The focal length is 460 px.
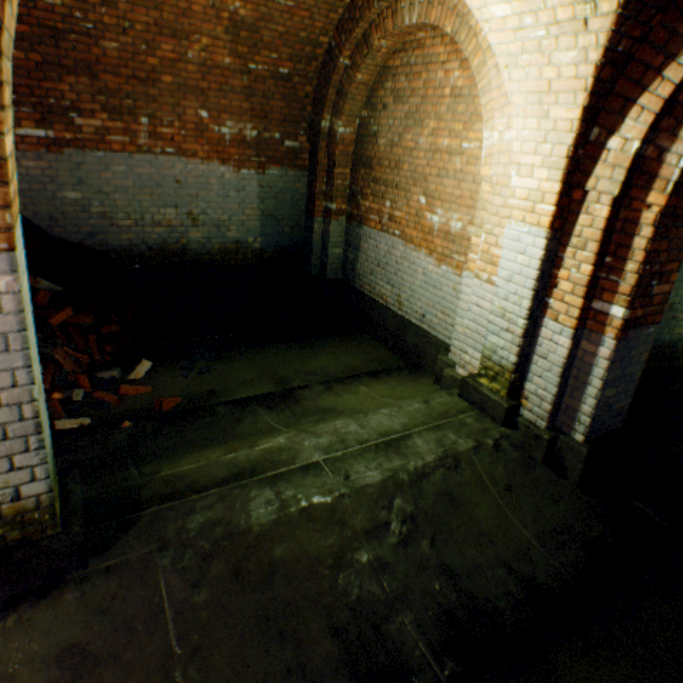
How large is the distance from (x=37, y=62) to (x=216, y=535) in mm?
5809

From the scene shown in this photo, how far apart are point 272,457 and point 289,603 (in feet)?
3.59

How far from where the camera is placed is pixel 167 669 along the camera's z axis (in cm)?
253

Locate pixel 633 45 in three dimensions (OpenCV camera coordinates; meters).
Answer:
(2.00, -2.03, 2.89)

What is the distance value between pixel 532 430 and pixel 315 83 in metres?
5.93

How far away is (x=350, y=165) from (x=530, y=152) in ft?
13.4

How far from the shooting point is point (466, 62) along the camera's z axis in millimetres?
4881

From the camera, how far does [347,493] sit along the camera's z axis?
11.2 ft

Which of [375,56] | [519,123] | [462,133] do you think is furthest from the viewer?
[375,56]

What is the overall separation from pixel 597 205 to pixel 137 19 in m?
5.63

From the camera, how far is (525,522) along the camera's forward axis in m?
3.65

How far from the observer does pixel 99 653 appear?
251 cm

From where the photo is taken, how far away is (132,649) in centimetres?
255

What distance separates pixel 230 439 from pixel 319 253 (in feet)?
14.7

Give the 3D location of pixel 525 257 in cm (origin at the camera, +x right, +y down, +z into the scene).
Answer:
(164, -74, 391)

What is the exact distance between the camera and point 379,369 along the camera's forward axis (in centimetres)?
627

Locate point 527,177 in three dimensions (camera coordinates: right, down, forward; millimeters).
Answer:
(1597, -1397, 3725)

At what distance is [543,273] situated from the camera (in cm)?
386

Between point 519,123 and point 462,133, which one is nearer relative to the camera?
point 519,123

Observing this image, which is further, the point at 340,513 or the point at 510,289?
the point at 510,289

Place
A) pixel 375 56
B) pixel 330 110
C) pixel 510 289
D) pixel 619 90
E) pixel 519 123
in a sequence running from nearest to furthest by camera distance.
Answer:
1. pixel 619 90
2. pixel 519 123
3. pixel 510 289
4. pixel 375 56
5. pixel 330 110

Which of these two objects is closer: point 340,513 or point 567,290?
point 340,513

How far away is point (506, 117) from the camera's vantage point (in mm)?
3988
